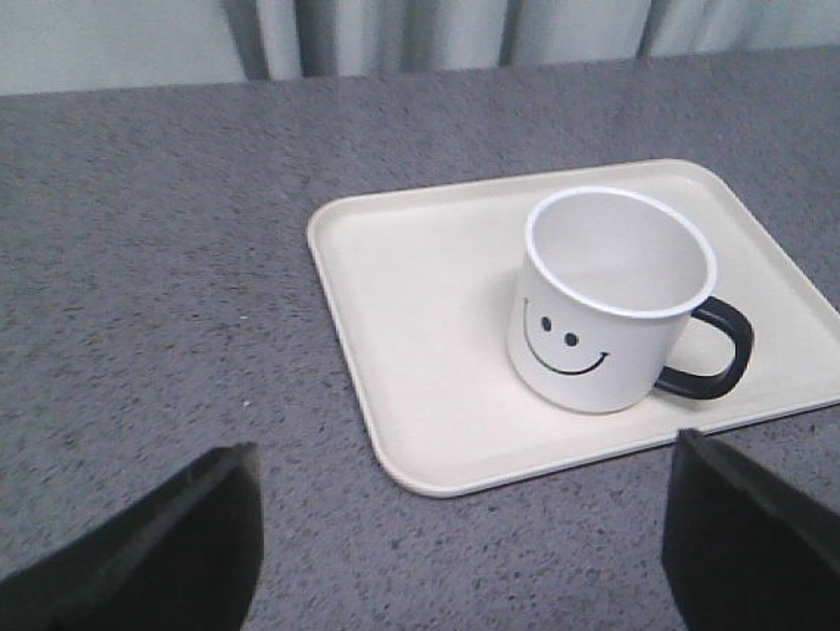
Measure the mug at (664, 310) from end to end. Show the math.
Actual span ≈ 11.1 cm
Edge pixels: (518, 286), (749, 324)
Apparent span = √((749 − 518)² + (324 − 286)²) = 234 px
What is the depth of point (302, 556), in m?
0.319
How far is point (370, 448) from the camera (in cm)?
35.9
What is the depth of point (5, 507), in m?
0.317
